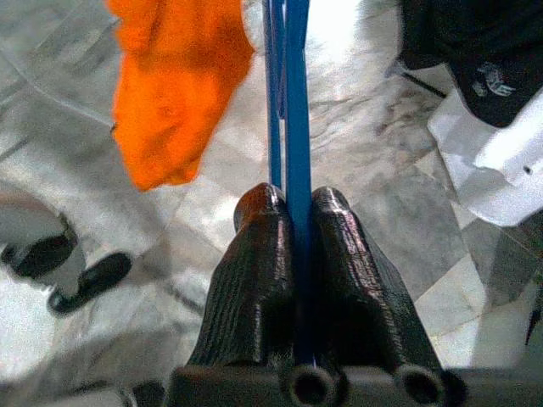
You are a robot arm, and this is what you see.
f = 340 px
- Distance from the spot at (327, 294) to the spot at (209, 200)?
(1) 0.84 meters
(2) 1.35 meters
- (1) 0.84 meters
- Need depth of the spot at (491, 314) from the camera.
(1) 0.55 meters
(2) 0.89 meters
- (2) 0.89 meters
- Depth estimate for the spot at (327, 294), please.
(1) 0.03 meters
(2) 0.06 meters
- (2) 0.06 meters
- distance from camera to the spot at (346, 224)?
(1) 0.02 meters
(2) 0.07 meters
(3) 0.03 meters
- (2) 0.07 meters
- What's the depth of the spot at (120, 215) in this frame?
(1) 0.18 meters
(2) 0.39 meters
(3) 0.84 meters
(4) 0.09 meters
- (3) 0.84 meters
